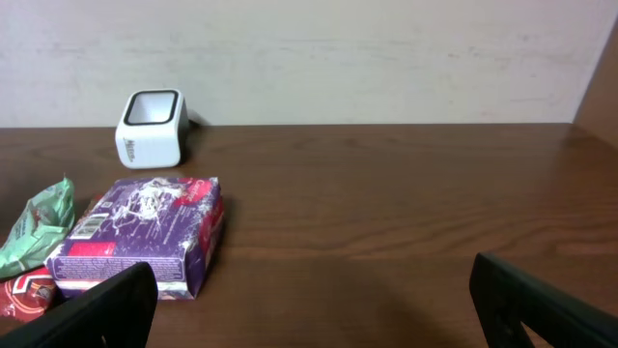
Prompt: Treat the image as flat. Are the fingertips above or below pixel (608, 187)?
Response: below

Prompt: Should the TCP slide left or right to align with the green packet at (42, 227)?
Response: left

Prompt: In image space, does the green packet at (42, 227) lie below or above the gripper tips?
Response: above

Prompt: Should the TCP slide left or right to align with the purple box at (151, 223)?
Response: left

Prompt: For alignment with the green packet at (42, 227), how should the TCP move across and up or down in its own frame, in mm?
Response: 255 millimeters left / 101 millimeters down

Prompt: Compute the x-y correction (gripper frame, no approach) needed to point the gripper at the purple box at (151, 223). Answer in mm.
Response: 138 millimeters left / 85 millimeters down

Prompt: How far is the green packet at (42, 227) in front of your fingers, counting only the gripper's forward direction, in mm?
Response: 176 millimeters

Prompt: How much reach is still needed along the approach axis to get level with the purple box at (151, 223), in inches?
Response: 6.3 inches

